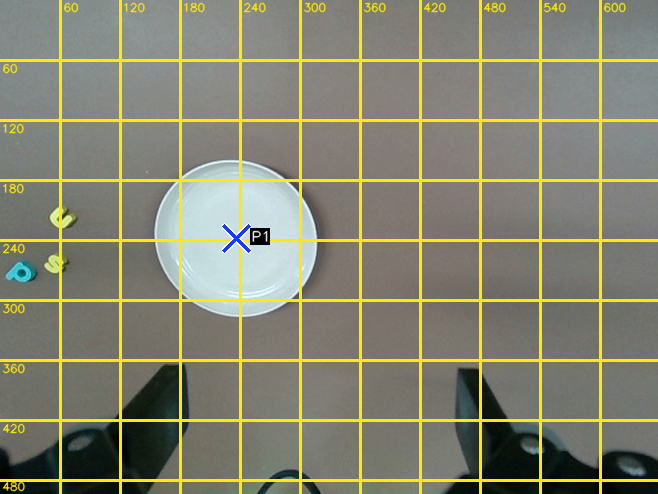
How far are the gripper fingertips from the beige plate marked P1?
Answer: I estimate 43.9 centimetres.
